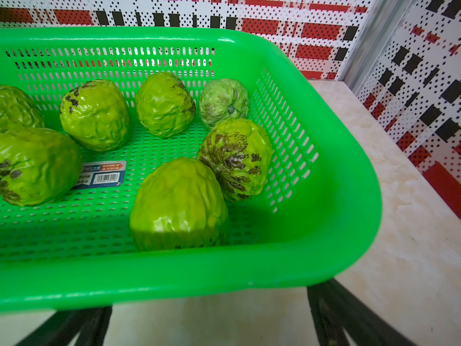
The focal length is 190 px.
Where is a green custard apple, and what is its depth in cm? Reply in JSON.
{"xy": [179, 215], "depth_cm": 11.0}
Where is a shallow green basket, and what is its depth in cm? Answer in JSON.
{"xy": [8, 267], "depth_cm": 6.7}
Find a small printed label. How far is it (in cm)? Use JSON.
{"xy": [104, 173], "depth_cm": 21.0}
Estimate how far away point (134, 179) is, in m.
0.21
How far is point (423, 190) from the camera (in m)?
0.22
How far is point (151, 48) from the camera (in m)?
0.22
